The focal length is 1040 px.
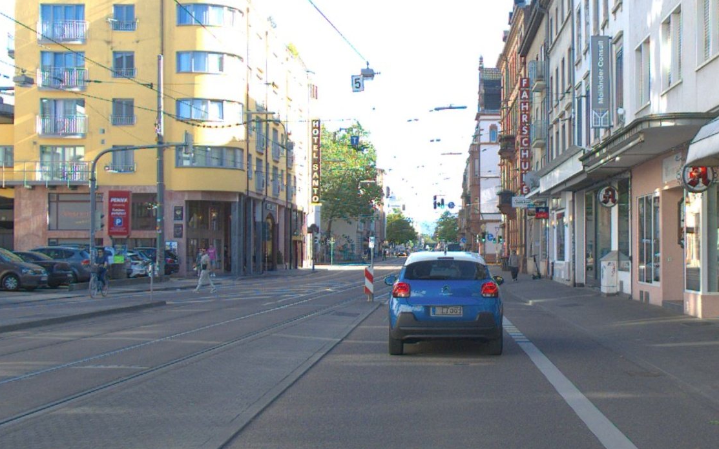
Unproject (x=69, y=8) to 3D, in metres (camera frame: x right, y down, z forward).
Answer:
(-17.46, -12.48, 65.56)

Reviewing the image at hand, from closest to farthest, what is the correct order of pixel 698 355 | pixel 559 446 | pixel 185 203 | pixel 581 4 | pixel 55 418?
pixel 559 446 < pixel 55 418 < pixel 698 355 < pixel 581 4 < pixel 185 203

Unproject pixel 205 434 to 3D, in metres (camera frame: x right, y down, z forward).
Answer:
(-1.25, 1.64, 8.73)

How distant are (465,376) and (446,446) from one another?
4534 mm

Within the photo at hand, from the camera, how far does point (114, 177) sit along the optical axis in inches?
2563

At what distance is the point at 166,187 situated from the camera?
64721 mm

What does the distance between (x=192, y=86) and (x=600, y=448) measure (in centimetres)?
5849

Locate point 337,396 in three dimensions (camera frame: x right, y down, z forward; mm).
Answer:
(-228, 1745, 11138)

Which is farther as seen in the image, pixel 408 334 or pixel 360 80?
pixel 360 80

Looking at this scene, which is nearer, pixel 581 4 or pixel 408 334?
pixel 408 334

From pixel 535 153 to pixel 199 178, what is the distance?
20218mm

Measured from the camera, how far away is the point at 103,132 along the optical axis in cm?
6515

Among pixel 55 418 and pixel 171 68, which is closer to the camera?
pixel 55 418

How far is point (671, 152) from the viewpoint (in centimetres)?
2366

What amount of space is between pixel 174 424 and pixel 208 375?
11.4 ft

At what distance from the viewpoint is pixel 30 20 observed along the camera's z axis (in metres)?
65.6

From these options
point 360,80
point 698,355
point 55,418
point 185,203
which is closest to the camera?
point 55,418

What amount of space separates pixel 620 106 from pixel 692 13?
950cm

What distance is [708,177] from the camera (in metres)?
18.5

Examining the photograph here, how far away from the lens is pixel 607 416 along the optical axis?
9429mm

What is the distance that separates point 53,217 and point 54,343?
1872 inches

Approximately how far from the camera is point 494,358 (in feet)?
49.0

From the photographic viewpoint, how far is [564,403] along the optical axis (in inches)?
407
